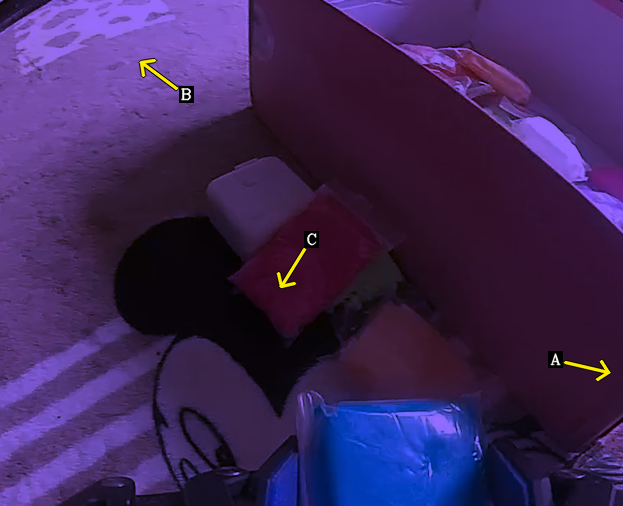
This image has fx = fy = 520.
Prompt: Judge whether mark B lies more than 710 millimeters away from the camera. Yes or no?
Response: no

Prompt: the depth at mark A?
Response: about 154 millimeters

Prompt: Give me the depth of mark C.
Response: about 225 millimeters

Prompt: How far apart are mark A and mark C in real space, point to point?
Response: about 136 millimeters

